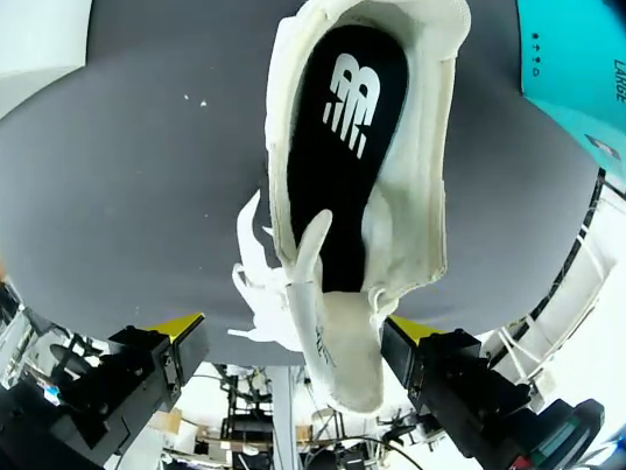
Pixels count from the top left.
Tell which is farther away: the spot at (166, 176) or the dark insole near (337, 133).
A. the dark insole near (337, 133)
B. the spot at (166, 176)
B. the spot at (166, 176)
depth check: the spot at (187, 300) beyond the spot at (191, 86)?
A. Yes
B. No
A. Yes
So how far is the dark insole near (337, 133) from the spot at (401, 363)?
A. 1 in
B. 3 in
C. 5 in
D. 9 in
C. 5 in
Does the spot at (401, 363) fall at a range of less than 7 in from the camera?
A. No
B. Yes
B. Yes
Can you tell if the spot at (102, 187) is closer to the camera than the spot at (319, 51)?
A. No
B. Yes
A. No
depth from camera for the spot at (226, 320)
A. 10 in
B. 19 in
A. 10 in
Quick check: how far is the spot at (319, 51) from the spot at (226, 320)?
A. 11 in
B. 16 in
A. 11 in
